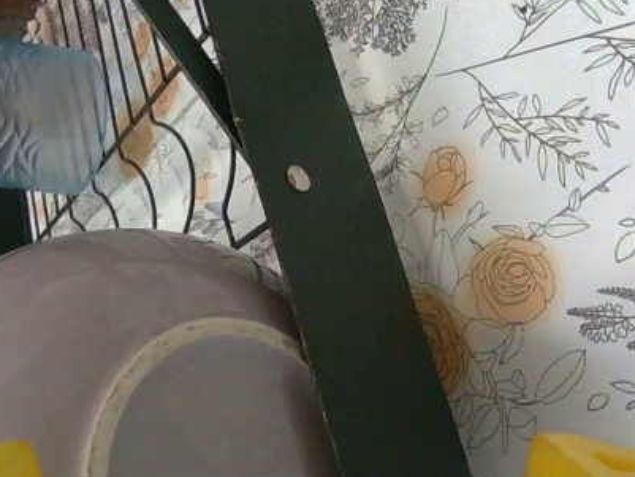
The black rack post at pixel (311, 232) is how far from the camera?
A. 109 millimetres
B. 269 millimetres
C. 171 millimetres
C
How far into the scene is the surface at (231, 152), counting from the camera?
A. 457 millimetres
B. 286 millimetres
B
What is the true 3D distance from the surface at (566, 122) to the black rack post at pixel (311, 232)?
A. 28 millimetres
B. 17 millimetres
C. 46 millimetres
D. 77 millimetres
D
